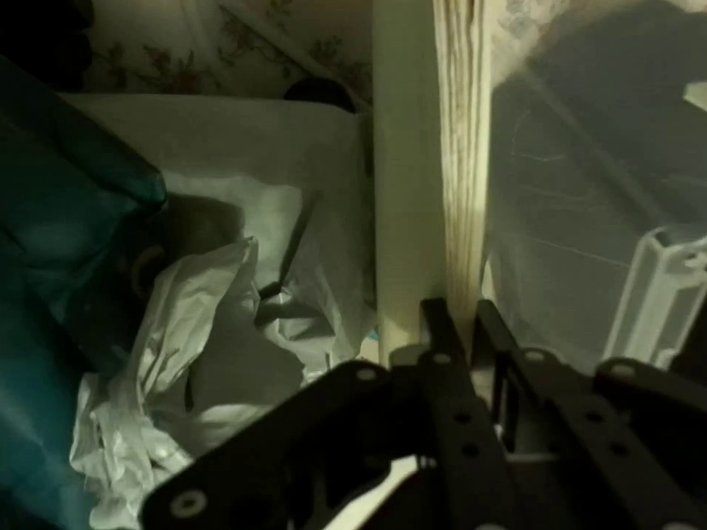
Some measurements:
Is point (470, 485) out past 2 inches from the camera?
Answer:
yes
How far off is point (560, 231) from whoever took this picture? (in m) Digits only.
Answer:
0.236
